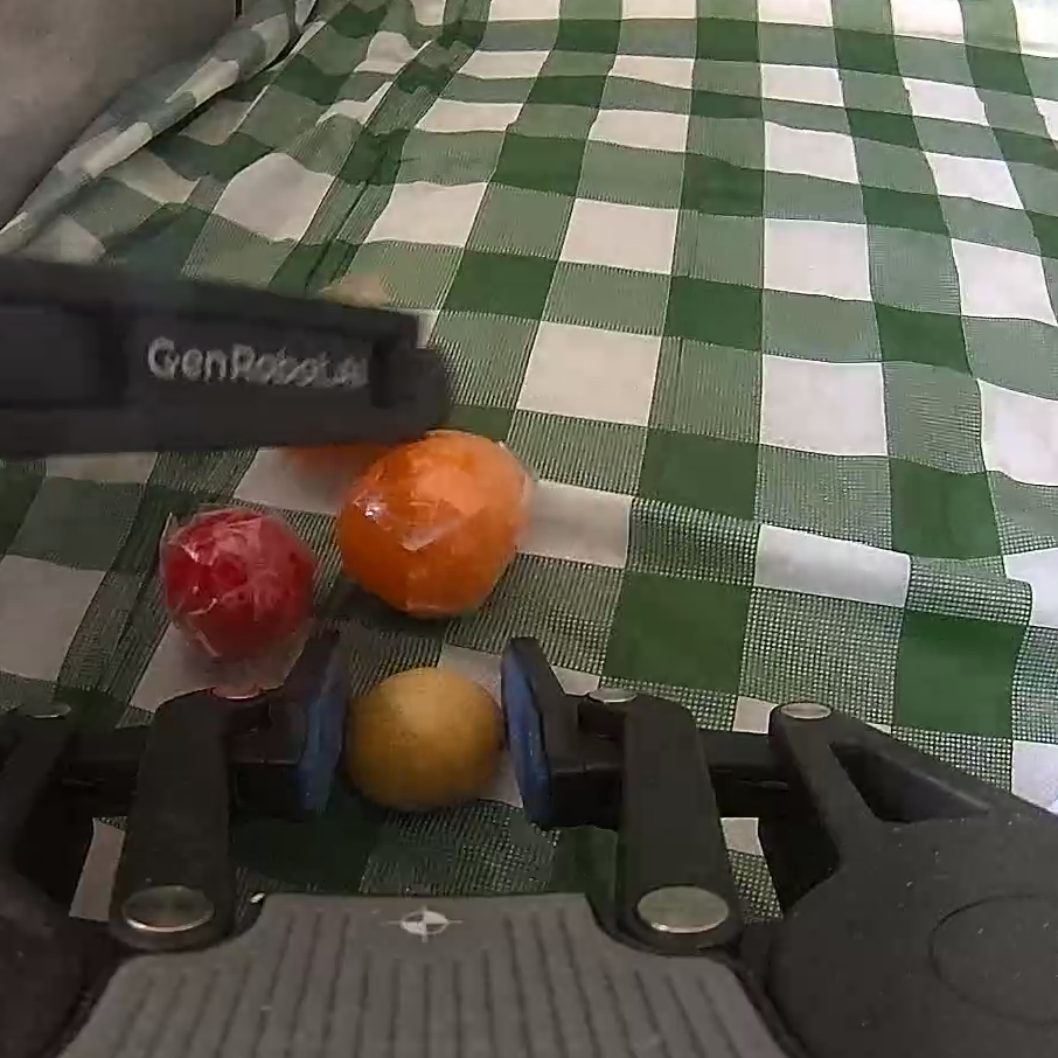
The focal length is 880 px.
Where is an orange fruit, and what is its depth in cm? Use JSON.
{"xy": [432, 523], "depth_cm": 16.8}
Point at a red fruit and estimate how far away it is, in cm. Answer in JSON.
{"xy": [237, 571], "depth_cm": 17.2}
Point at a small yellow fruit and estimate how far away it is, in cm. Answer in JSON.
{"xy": [419, 735], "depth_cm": 13.2}
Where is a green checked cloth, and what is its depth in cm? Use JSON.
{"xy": [841, 96], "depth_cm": 29.8}
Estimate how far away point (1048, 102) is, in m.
0.283
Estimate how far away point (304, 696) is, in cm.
11.3
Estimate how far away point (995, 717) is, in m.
0.148
